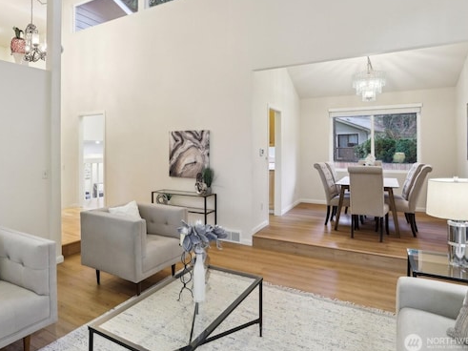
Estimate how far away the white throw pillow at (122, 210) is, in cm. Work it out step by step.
Edge pixels: (109, 212), (138, 205)
Physical size ≈ 32.8 cm
Size in the image = √((138 - 109)² + (212 - 205)²) = 30 px
Focal length ≈ 320 px
Distance = focal length × physical size / size in the image = 320 × 32.8 / 30 = 349.9 cm
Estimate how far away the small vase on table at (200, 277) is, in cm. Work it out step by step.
Edge pixels: (199, 249), (199, 303)
Physical size ≈ 34.4 cm
Size in the image = 303 - 249 = 54 px
Distance = focal length × physical size / size in the image = 320 × 34.4 / 54 = 203.9 cm
